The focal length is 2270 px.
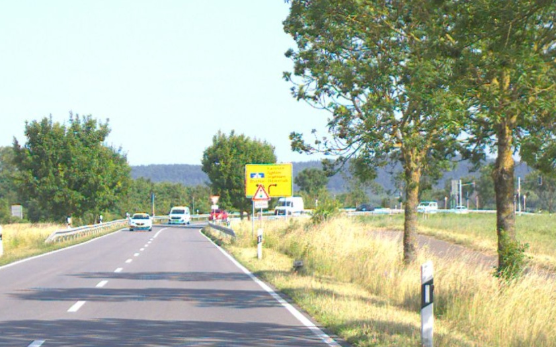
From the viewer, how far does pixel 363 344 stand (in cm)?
2572

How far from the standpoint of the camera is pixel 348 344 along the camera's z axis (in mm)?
25762

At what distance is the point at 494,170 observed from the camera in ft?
129

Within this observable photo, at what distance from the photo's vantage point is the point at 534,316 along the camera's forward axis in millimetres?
30639

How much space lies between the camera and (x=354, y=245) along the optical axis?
2629 inches
